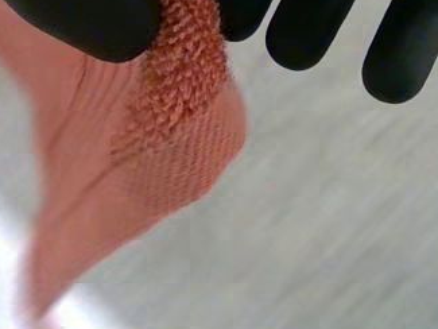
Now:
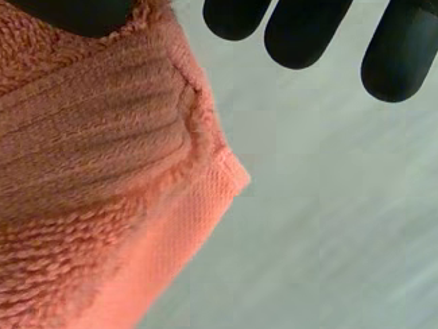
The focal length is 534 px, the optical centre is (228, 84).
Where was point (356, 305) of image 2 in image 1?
out of view
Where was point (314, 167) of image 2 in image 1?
out of view
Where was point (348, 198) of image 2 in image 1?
out of view
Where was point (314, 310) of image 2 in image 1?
out of view
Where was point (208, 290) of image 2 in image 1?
[418, 198]
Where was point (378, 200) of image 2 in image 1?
out of view
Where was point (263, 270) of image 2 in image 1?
out of view
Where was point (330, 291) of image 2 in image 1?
out of view
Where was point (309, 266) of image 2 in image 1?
out of view
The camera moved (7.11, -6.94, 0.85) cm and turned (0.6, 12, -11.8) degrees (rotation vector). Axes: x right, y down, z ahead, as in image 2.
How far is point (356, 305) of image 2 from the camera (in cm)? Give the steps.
In image 1: out of view, so can't triangulate
Depth by eye ≈ 56.7 cm
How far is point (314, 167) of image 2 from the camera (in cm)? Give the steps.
In image 1: out of view, so can't triangulate
Depth by eye ≈ 55.7 cm
